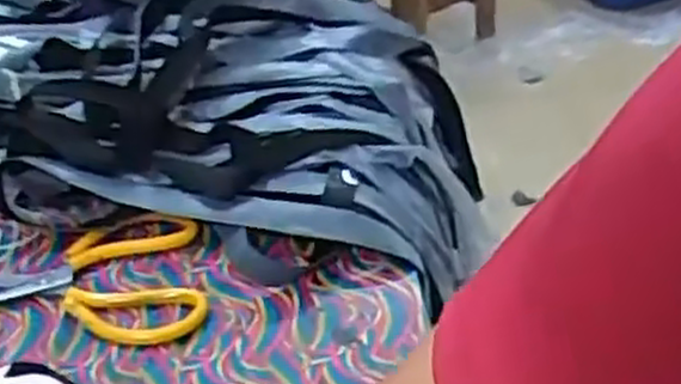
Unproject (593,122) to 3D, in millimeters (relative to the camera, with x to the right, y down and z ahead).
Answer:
(567, -153, 2269)

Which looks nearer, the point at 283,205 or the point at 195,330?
the point at 195,330

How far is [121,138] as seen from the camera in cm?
71.8

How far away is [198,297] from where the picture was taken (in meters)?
0.624

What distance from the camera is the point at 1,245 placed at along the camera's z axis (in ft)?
2.237

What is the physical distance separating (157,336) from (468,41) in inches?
76.88

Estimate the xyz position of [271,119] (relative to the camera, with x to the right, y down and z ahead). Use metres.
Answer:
(-0.054, -0.056, 0.734)

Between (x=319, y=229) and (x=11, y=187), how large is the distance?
9.37 inches

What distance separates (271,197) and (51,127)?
0.181m

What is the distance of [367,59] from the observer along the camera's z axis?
2.812 feet

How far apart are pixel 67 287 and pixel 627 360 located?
0.472m

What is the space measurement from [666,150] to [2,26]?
0.749 metres

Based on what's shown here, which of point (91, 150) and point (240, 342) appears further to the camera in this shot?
point (91, 150)

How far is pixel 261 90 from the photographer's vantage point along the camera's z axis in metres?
0.785

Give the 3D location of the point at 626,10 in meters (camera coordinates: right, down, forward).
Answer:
(0.704, -0.449, 2.528)

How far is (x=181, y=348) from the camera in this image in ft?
1.928

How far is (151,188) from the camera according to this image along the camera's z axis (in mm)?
692

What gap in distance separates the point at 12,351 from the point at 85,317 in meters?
0.053

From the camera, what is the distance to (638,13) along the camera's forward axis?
2509 mm

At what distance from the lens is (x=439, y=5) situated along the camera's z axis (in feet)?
7.343
